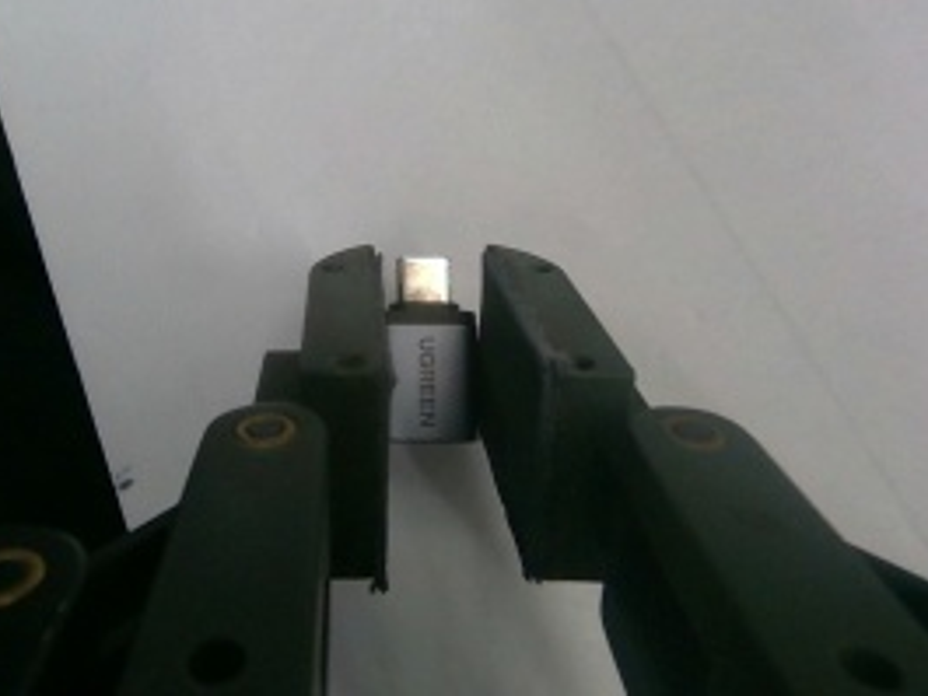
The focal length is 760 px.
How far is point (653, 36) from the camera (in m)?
0.138
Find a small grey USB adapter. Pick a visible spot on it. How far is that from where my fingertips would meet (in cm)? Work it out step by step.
Where the fingertips would meet: pixel (419, 319), depth ≈ 11.2 cm
Small grey USB adapter: pixel (428, 327), depth ≈ 9.4 cm
Ahead = object depth - fingertip depth = 9.4 - 11.2 = -1.8 cm
Right of the fingertips ≈ 0.0 cm
Down from the fingertips ≈ 0.0 cm
Distance = √(ahead² + right² + down²) = √((-1.8)² + 0.0² + 0.0²) = 1.8 cm
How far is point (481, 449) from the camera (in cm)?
11.4
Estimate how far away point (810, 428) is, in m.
0.117
